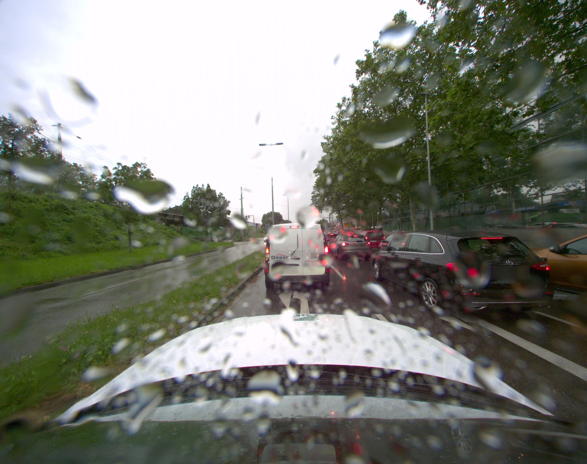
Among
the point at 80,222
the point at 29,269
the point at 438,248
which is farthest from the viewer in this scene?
the point at 80,222

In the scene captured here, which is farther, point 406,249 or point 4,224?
point 4,224

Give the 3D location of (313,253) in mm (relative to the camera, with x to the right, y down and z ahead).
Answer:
(413, 574, 5608)

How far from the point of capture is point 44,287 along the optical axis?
27.0 feet

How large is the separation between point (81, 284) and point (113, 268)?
1.71 metres

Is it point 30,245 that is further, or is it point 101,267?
point 30,245

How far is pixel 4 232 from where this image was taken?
15111mm

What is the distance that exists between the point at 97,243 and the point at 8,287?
14657mm

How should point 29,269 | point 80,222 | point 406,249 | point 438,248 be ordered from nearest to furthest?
point 438,248 < point 406,249 < point 29,269 < point 80,222

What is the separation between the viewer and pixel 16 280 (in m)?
8.23

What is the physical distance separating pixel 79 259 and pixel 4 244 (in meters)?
3.98

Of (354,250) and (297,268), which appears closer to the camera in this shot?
(297,268)

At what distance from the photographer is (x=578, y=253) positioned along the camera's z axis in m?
4.12

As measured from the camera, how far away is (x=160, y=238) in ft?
94.7

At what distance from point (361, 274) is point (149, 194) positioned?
16491 millimetres

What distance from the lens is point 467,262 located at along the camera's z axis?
3.60 meters

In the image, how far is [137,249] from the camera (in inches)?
807

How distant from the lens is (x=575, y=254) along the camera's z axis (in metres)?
4.16

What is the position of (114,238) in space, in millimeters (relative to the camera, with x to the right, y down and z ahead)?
(-18289, 717, 21978)

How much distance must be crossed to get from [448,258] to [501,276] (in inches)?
30.5

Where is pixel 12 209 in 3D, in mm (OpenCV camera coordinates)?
(-20323, -1467, 15655)

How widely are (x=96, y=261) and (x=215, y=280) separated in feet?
41.7

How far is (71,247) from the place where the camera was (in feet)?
54.4
